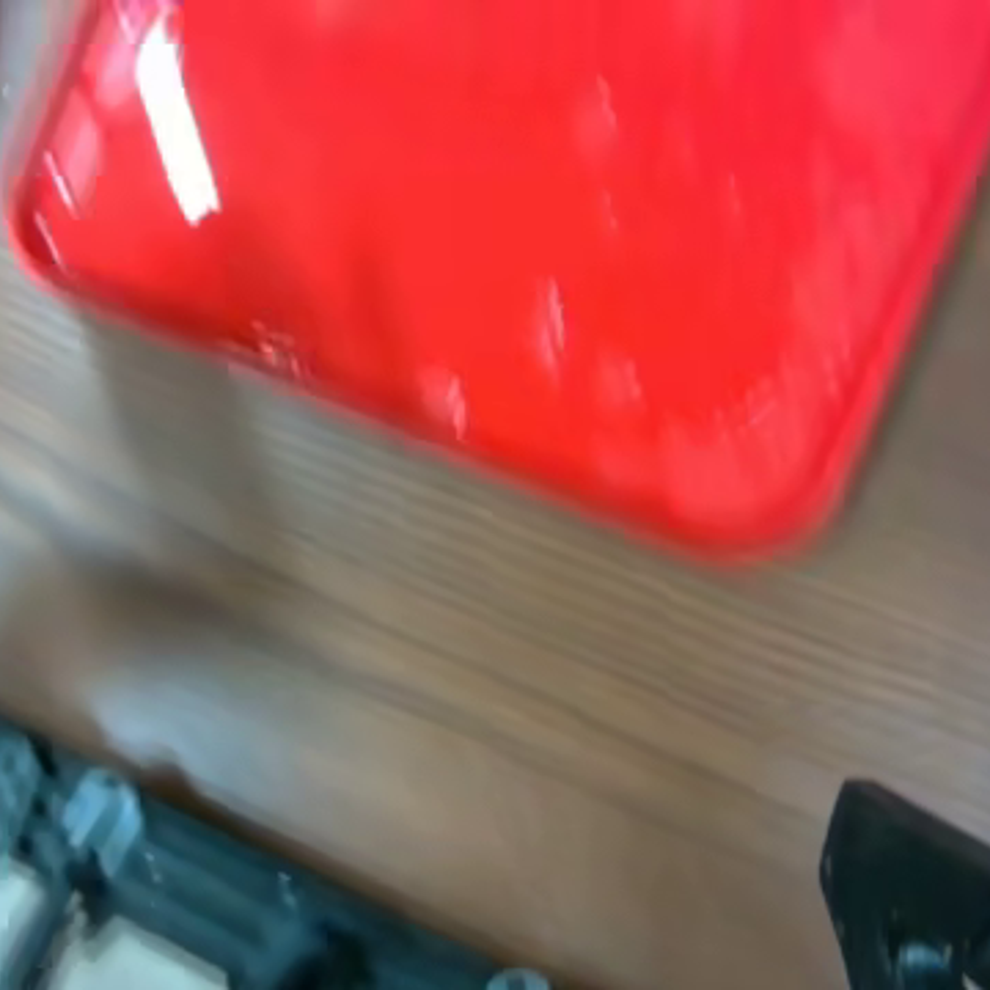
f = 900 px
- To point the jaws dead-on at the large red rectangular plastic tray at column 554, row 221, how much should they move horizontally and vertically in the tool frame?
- right: 2.7 inches, up: 0.6 inches
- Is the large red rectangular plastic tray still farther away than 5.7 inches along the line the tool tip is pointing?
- yes
